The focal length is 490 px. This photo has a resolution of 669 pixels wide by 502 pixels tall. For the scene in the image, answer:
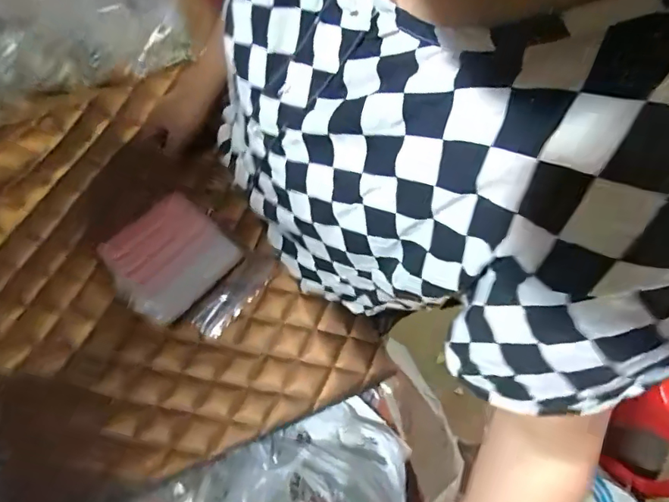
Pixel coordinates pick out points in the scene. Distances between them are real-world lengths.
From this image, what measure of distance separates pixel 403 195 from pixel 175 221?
0.436 metres

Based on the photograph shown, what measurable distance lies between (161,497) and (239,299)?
0.749ft

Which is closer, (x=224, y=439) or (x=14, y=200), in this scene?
(x=224, y=439)

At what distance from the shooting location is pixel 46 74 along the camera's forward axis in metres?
0.710

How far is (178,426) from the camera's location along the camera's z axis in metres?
0.571

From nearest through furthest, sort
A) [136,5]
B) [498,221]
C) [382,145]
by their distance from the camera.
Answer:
1. [498,221]
2. [382,145]
3. [136,5]

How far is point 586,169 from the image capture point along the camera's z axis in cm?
17.2

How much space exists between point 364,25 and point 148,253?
0.459 meters

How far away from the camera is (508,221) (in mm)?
212

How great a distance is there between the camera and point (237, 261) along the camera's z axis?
63.1 centimetres

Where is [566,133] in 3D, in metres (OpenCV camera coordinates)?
(0.086, -0.044, 0.177)

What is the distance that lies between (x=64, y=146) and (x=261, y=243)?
0.312 m

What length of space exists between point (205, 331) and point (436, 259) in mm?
395

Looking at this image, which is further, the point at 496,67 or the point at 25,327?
the point at 25,327

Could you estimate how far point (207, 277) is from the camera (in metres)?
0.624

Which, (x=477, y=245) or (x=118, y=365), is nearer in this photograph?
(x=477, y=245)

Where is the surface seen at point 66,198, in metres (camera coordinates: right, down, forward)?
(-0.352, -0.069, 0.665)

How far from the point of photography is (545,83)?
0.181 m

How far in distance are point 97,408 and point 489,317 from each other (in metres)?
0.505

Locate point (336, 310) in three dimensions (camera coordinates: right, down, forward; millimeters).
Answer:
(3, 74, 607)

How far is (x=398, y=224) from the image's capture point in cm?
28.5

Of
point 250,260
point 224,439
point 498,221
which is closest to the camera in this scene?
point 498,221

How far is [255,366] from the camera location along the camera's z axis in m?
0.598
